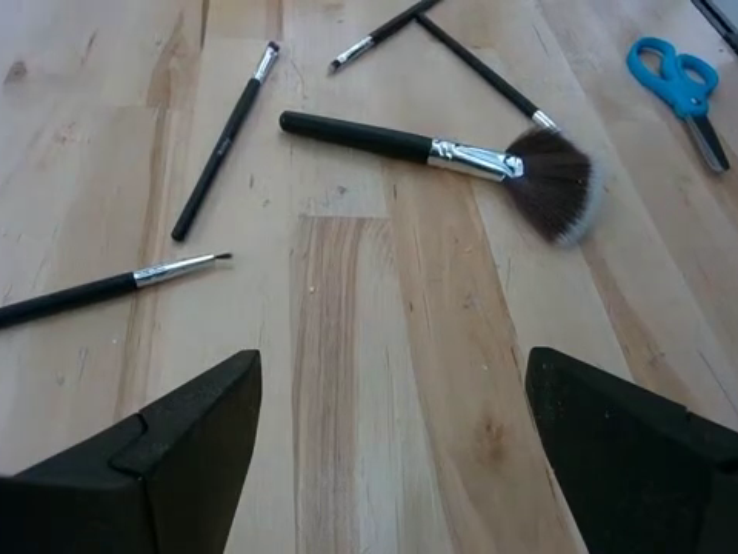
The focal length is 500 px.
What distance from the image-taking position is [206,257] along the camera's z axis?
7.20 inches

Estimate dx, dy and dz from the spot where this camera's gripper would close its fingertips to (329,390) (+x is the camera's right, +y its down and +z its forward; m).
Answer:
(-0.019, 0.018, 0.056)

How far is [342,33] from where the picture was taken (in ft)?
0.943

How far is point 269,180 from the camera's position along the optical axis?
0.704 feet

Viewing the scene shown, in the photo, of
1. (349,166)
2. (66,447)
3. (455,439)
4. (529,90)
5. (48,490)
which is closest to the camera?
(48,490)

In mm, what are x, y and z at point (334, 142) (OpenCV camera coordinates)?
(-16, -62, 231)

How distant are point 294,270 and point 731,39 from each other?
37.4 centimetres

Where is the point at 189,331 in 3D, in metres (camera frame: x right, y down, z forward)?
(-0.062, 0.019, 0.169)

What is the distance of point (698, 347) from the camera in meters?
0.203

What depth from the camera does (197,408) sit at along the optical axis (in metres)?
0.075

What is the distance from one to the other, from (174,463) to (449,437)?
4.55 inches

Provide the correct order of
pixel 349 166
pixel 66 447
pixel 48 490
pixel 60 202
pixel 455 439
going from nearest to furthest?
1. pixel 48 490
2. pixel 66 447
3. pixel 455 439
4. pixel 60 202
5. pixel 349 166

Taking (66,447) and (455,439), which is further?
(455,439)

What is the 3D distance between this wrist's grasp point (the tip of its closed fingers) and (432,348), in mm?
74

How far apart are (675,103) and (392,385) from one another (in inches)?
10.03

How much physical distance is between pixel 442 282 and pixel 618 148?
5.68 inches

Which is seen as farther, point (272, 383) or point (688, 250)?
point (688, 250)

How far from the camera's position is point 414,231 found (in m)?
0.212

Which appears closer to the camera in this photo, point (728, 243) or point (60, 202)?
point (60, 202)

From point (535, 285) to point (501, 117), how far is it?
10.7 cm

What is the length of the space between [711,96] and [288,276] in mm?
298

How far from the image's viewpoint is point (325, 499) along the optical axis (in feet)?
0.480

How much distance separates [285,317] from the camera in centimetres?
17.9

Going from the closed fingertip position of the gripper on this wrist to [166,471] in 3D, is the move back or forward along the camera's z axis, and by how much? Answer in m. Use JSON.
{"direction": "back", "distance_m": 0.047}

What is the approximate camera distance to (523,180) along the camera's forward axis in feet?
0.751

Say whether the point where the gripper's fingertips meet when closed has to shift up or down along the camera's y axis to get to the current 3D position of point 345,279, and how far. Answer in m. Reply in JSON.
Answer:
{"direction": "up", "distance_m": 0.019}

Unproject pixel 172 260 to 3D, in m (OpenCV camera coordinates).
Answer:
(-0.074, -0.006, 0.184)
